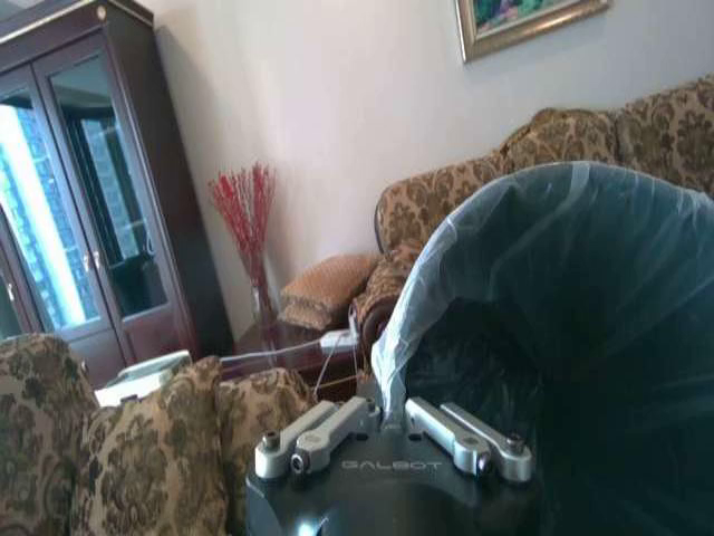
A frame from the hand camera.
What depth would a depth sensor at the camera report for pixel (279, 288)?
~2.35 metres.
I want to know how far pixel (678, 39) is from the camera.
~1.94 metres.
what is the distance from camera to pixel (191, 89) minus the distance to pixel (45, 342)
~1.18 metres.
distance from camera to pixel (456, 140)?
~2.13 metres.
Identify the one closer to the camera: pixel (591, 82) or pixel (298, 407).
Pixel (298, 407).
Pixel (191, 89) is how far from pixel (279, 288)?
~1.07 metres.
